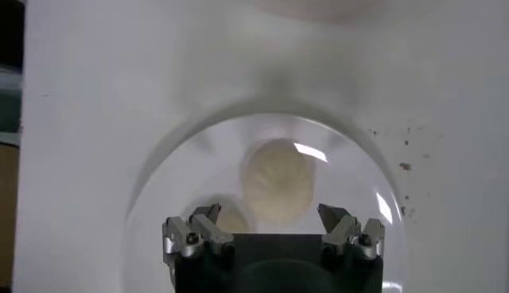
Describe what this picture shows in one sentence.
A robot gripper is positioned over a plate holding pale, round, bun-like items on a white surface with a few brown crumbs to the right.
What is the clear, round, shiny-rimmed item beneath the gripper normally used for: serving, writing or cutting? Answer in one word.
Serving
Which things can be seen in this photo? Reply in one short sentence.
A dark gripper, a plate, pale round bun-like items and some brown crumbs on a white surface are in view.
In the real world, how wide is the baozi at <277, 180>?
8.3 cm.
